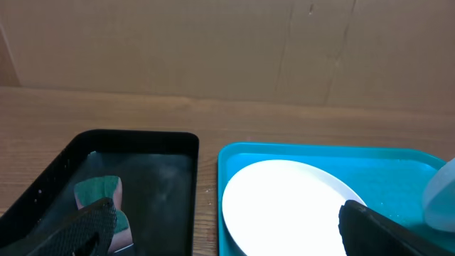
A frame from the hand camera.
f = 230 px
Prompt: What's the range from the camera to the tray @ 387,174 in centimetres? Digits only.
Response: 38.9

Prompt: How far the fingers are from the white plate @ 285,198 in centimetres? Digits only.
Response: 24.6

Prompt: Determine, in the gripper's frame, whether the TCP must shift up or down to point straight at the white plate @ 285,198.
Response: down

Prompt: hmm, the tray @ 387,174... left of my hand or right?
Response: right

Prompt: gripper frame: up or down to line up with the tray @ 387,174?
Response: down

